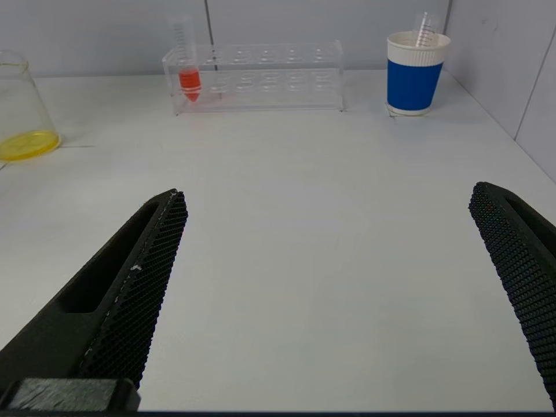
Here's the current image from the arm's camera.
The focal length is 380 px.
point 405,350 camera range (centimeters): 23
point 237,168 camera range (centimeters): 41
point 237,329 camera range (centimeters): 25
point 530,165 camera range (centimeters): 39
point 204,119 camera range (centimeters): 52
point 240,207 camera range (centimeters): 36
